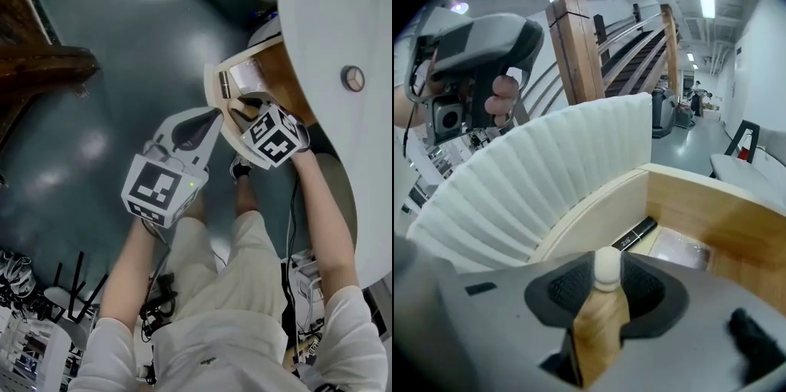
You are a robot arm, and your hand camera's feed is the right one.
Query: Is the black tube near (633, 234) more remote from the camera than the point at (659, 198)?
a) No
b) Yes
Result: b) Yes
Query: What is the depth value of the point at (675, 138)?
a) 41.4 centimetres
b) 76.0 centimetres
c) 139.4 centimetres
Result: c) 139.4 centimetres
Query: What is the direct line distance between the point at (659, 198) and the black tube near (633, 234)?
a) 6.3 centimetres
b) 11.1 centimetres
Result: a) 6.3 centimetres
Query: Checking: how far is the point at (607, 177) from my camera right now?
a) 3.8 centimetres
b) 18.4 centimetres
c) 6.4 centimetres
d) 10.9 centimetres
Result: d) 10.9 centimetres
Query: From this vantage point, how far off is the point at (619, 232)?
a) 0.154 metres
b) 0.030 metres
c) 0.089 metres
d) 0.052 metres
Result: a) 0.154 metres
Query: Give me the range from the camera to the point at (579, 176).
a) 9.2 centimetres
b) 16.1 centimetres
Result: a) 9.2 centimetres
